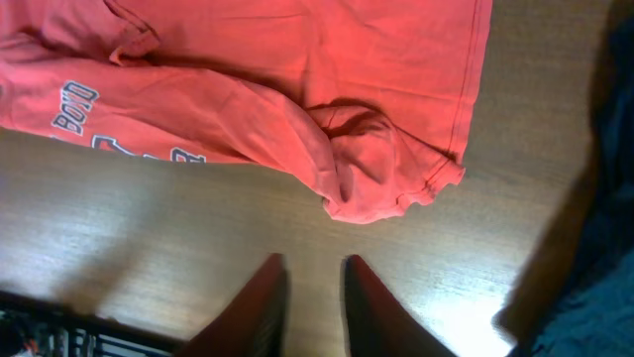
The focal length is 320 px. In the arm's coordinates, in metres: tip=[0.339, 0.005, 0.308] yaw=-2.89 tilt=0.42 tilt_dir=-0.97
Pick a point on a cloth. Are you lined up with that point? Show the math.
Cloth: pixel (315, 88)
Spot straight below the gripper: (351, 199)
Error right in the image ~ -0.046 m
Error up in the image ~ 0.132 m
Image right, in the arm's axes = (cos(yaw), sin(yaw)) = (cos(-2.89), sin(-2.89)) = (-0.969, -0.249)
Image up, in the arm's axes = (-sin(yaw), cos(yaw)) = (0.249, -0.969)
Move = error right * image right + error up * image up = -0.046 * (-0.969, -0.249) + 0.132 * (0.249, -0.969) = (0.077, -0.116) m
Goal = tip + move = (0.339, 0.005) + (0.077, -0.116) = (0.416, -0.111) m
Distance to move = sqrt(0.077**2 + (-0.116)**2) = 0.139 m
Lined up (within 0.02 m)? 0.139 >= 0.02, so no
